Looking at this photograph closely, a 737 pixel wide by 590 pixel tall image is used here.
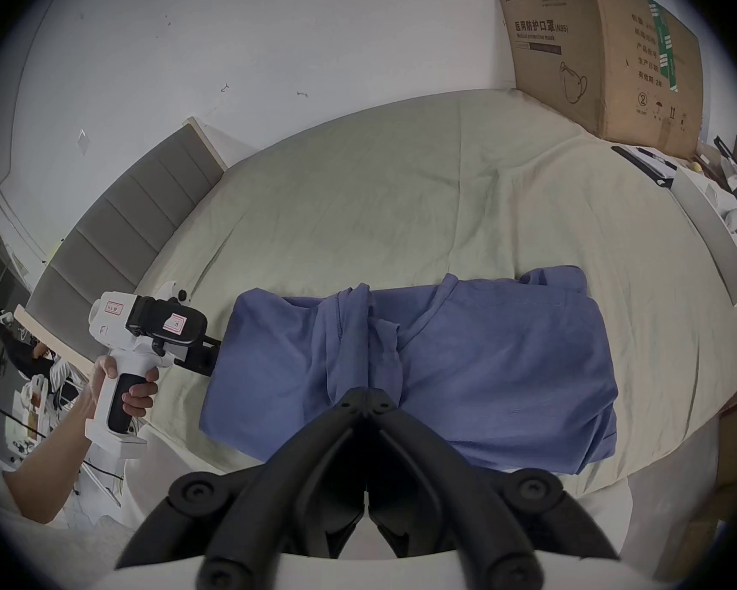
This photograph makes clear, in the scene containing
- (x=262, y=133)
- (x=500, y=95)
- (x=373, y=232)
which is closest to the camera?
(x=373, y=232)

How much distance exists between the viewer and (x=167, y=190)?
0.735 m

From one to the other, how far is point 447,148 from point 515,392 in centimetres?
45.3

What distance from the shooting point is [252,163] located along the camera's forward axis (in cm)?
85.7

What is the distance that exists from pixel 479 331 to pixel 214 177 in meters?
1.352

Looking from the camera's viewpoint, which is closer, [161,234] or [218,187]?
[161,234]

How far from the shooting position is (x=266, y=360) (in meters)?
0.237

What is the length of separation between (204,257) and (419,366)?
0.530 m

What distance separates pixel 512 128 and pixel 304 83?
0.865 m

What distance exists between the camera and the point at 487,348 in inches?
7.03

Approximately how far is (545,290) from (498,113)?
0.618 metres

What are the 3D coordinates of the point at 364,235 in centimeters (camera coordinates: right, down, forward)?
(-0.5, -8.3, 33.3)

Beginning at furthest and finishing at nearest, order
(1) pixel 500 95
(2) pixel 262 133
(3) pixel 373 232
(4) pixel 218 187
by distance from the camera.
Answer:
1. (2) pixel 262 133
2. (4) pixel 218 187
3. (1) pixel 500 95
4. (3) pixel 373 232

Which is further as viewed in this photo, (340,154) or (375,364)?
(340,154)

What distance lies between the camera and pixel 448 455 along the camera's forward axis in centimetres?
5.7

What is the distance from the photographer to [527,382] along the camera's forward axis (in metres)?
0.152

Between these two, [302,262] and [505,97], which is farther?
[505,97]

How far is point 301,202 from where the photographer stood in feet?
1.493

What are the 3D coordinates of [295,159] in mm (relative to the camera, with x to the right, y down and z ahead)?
(-227, -419, 657)

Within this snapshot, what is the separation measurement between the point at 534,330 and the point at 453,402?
90mm

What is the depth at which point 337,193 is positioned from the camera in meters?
0.427

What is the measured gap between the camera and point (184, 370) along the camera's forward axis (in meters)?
0.294

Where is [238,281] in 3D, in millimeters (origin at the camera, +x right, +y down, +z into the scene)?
(-220, -21, 373)
